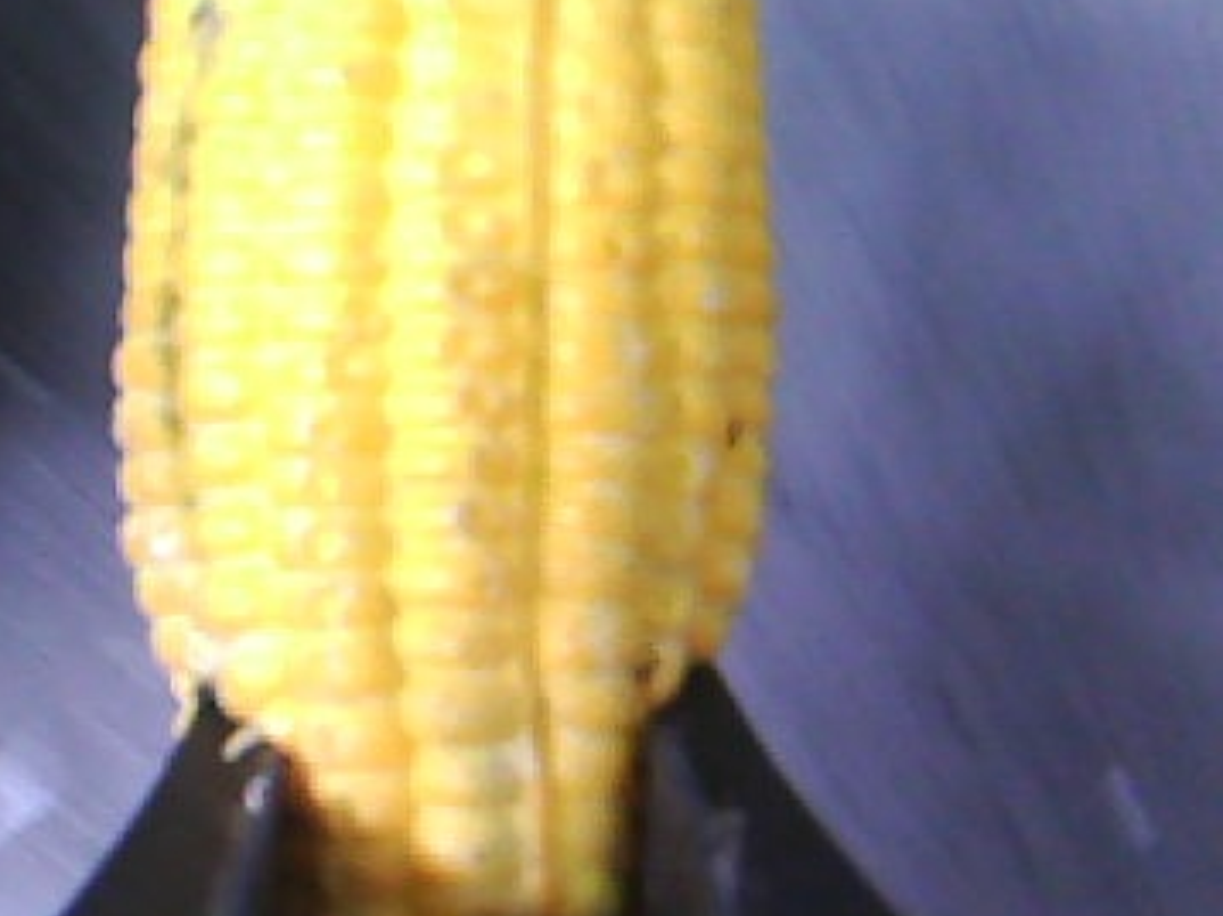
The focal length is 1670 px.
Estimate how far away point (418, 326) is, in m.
0.095
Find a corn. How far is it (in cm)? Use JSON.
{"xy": [456, 234], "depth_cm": 9.5}
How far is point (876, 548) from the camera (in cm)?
24.5
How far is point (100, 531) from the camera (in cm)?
26.4
